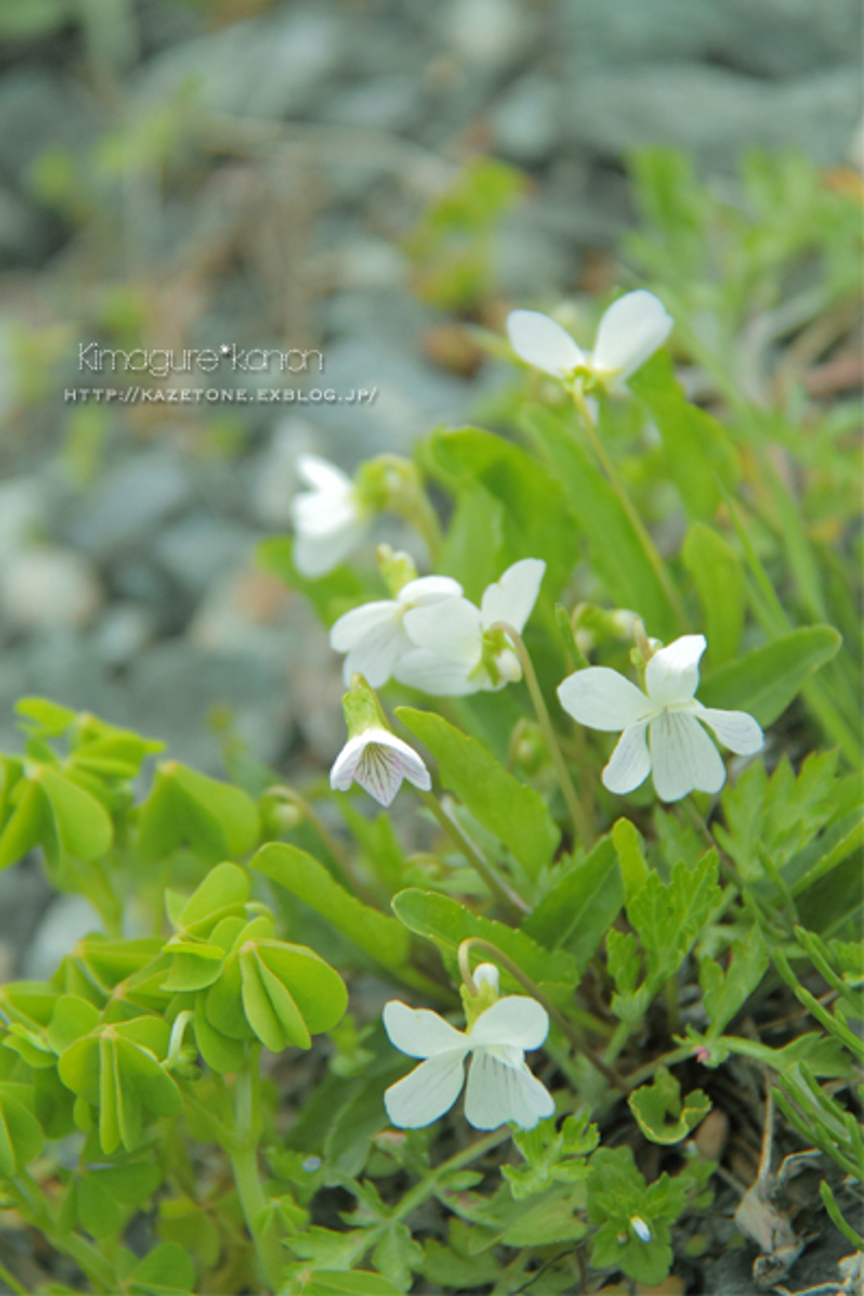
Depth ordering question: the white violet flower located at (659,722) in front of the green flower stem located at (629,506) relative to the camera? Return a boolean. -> True
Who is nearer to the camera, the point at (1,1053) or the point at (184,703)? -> point at (1,1053)
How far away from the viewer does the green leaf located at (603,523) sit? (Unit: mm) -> 192
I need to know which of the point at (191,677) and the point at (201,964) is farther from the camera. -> point at (191,677)
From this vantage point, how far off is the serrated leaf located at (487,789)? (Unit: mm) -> 167
